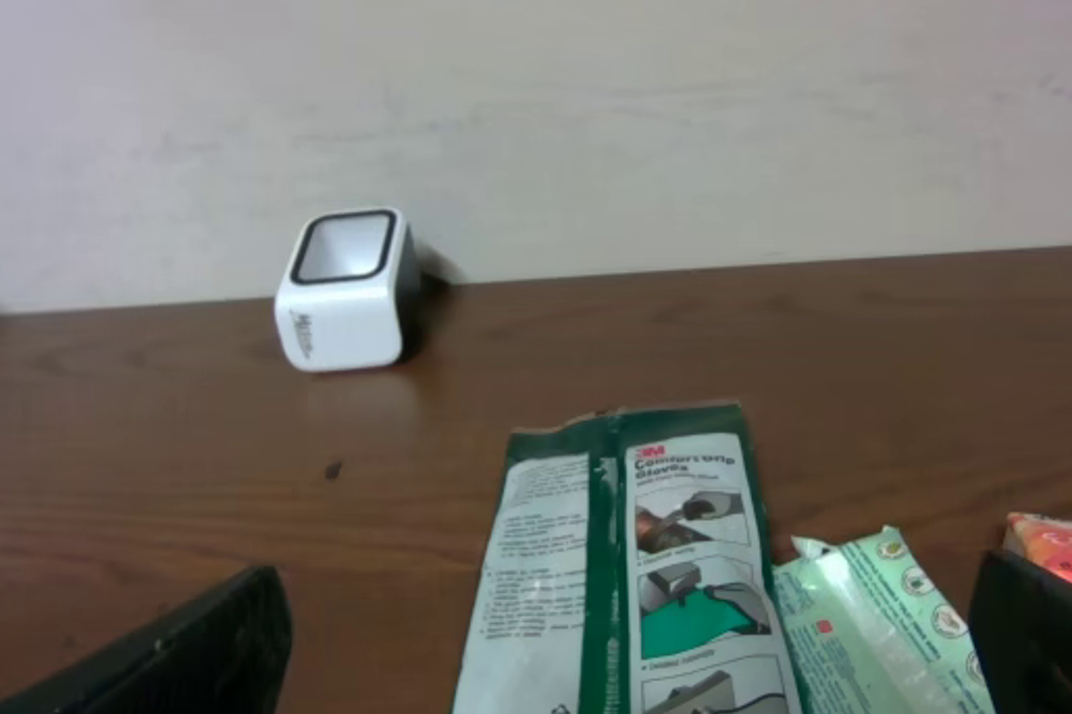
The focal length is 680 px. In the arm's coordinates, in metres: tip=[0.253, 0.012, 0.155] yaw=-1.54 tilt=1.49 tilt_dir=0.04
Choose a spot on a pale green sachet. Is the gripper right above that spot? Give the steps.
Pale green sachet: at (877, 646)
Where the gripper would land: below the image
Offset right in the image ≈ 0.081 m
Offset up in the image ≈ 0.101 m
Image right, in the arm's axes = (cos(yaw), sin(yaw)) = (cos(-1.54), sin(-1.54)) = (0.031, -1.000)
Image up, in the arm's axes = (-sin(yaw), cos(yaw)) = (1.000, 0.031)
Move = offset right × image right + offset up × image up = 0.081 × (0.031, -1.000) + 0.101 × (1.000, 0.031) = (0.104, -0.078) m
New position = tip + move = (0.253, 0.012) + (0.104, -0.078) = (0.357, -0.066) m
Distance to move = √(0.104² + (-0.078)²) = 0.130 m
Lined up (within 0.02 m)? 0.130 ≥ 0.02, so no
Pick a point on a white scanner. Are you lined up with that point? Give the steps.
White scanner: at (344, 288)
Where the gripper would land: below the image
Offset right in the image ≈ -0.206 m
Offset up in the image ≈ 0.379 m
Image right, in the arm's axes = (cos(yaw), sin(yaw)) = (cos(-1.54), sin(-1.54)) = (0.031, -1.000)
Image up, in the arm's axes = (-sin(yaw), cos(yaw)) = (1.000, 0.031)
Move = offset right × image right + offset up × image up = -0.206 × (0.031, -1.000) + 0.379 × (1.000, 0.031) = (0.373, 0.218) m
New position = tip + move = (0.253, 0.012) + (0.373, 0.218) = (0.626, 0.230) m
Distance to move = √(0.373² + 0.218²) = 0.432 m
Lined up (within 0.02 m)? 0.432 ≥ 0.02, so no
